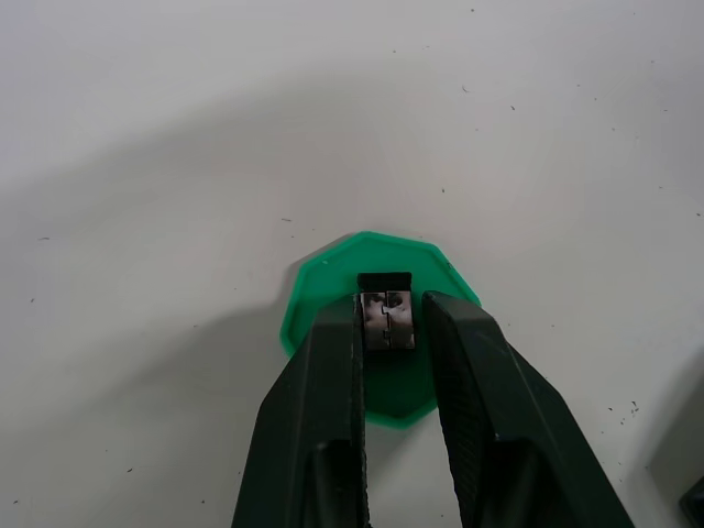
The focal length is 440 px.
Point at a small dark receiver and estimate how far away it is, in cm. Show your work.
Location: (384, 298)
Opposite edges: (383, 272), (389, 349)
Span in the image = √((389 − 383)² + (349 − 272)²) = 77 px
Physical span ≈ 1.8 cm
Depth = focal length × physical span ÷ span in the image = 440 × 1.8 ÷ 77 = 10.3 cm
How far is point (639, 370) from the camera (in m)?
0.101
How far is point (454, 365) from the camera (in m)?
0.073
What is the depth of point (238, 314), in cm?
10.5
